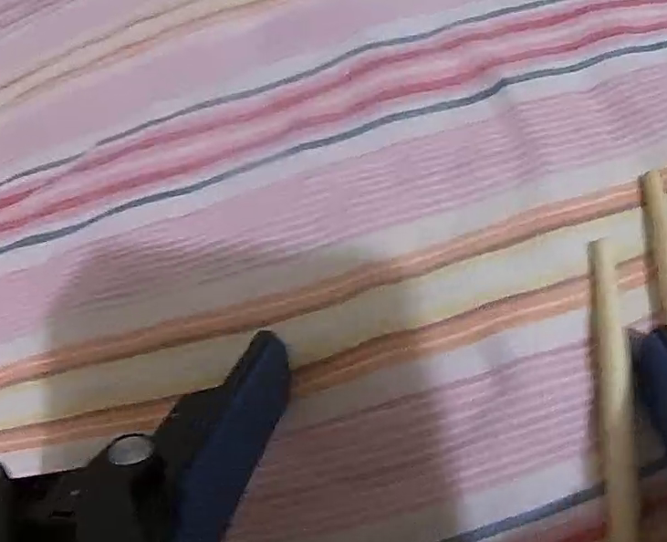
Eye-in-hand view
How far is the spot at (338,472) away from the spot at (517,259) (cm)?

Around 6.2 centimetres

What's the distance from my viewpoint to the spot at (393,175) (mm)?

Around 142 millimetres

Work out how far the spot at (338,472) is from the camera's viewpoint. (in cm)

Around 11.3 centimetres

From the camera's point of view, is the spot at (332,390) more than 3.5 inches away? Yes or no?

Yes

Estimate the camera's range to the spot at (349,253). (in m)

Around 0.136 metres

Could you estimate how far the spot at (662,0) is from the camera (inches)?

Around 5.8 inches

